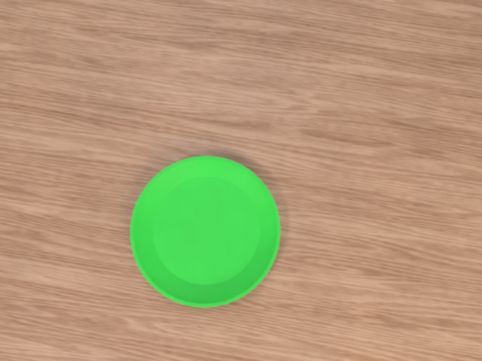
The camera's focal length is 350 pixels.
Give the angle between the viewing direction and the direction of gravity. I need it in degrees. 9 degrees
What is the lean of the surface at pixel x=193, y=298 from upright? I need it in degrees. 56 degrees
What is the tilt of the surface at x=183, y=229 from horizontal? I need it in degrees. 0 degrees
